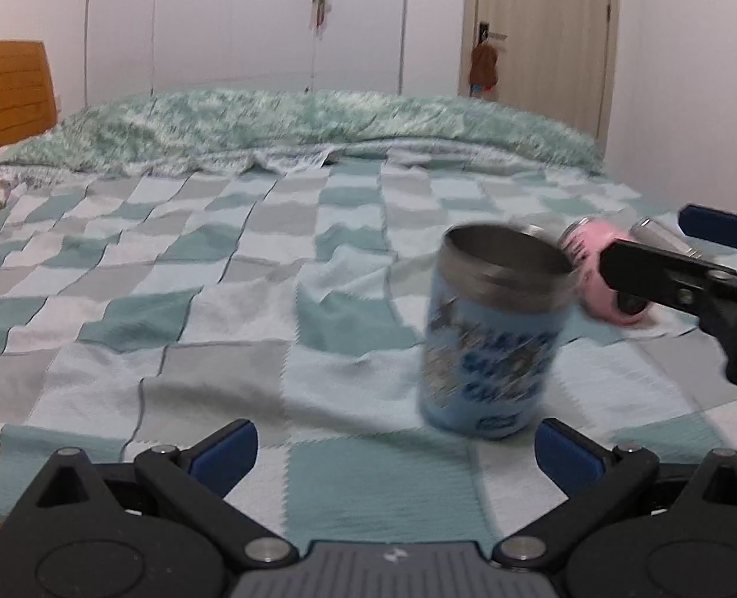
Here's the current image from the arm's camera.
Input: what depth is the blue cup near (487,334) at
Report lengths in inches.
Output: 8.4 inches
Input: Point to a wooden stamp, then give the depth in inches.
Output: Not visible
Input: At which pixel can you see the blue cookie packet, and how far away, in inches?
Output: No blue cookie packet visible
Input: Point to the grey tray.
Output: Not in frame
